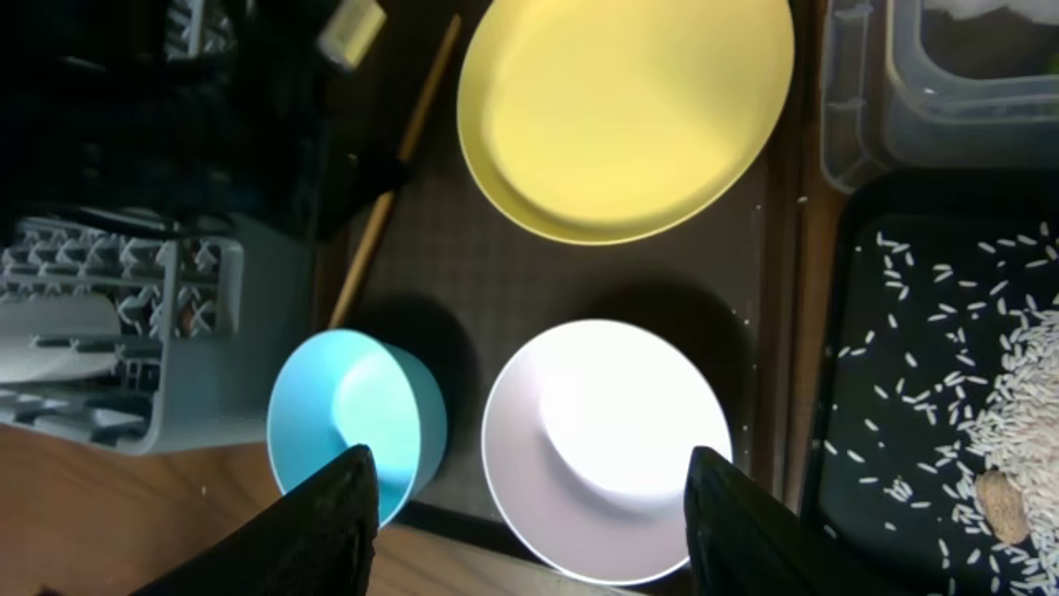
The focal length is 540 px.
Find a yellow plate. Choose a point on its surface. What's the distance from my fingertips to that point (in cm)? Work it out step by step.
Where the fingertips would meet: at (523, 493), depth ≈ 9.5 cm
Yellow plate: at (622, 91), depth ≈ 30.4 cm
Ahead = object depth - fingertip depth = 30.4 - 9.5 = 20.9 cm
Right of the fingertips ≈ 5.6 cm
Down from the fingertips ≈ -15.0 cm
Straight-line distance = √(ahead² + right² + down²) = √(20.9² + 5.6² + (-15.0)²) = 26.3 cm
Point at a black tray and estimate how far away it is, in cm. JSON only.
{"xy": [935, 209], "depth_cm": 23.6}
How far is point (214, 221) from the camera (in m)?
0.332
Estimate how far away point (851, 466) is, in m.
0.244
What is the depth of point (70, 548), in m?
0.501
